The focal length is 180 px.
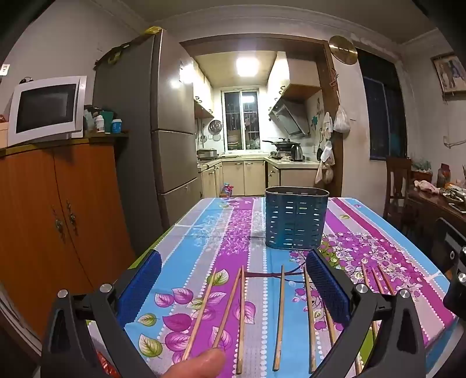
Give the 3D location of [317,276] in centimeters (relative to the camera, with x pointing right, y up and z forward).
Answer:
(5.0, -4.6, 9.0)

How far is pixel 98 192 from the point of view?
0.711 metres

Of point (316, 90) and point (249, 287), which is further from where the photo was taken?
point (316, 90)

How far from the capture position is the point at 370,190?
1.481m

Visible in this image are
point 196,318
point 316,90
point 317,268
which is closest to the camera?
point 317,268

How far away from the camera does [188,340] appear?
19.5 cm

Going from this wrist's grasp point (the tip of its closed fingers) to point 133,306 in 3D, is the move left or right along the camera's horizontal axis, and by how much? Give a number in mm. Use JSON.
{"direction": "left", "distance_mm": 48}

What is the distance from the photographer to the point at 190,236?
1.698ft

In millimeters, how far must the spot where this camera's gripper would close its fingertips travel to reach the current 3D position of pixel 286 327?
198

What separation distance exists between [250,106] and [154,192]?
3251 millimetres

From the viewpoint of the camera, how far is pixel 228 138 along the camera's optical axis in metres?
3.632

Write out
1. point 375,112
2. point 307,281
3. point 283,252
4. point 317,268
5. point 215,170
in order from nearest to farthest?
point 317,268
point 307,281
point 283,252
point 375,112
point 215,170

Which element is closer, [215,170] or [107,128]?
[107,128]

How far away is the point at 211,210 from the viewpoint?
2.386 feet

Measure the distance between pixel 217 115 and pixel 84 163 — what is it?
329.5cm

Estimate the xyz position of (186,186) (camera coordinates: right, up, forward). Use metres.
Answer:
(-0.315, 0.077, 1.211)

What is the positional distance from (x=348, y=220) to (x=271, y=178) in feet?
6.411

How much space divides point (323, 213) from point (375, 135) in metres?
1.808

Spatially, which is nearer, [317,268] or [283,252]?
[317,268]

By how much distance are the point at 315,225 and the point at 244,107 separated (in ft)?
11.999

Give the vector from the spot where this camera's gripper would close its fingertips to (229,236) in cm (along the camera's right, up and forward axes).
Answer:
(-0.6, -7.7, 37.8)

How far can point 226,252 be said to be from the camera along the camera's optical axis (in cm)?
42.9

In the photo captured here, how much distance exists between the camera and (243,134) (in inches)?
140.57

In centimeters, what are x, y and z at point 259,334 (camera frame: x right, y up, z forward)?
(3.9, -20.0, 20.5)

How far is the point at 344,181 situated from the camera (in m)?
1.469

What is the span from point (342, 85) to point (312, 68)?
43.7 centimetres

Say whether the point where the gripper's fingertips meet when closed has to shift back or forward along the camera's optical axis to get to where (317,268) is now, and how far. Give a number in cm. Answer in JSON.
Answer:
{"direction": "back", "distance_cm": 3.8}
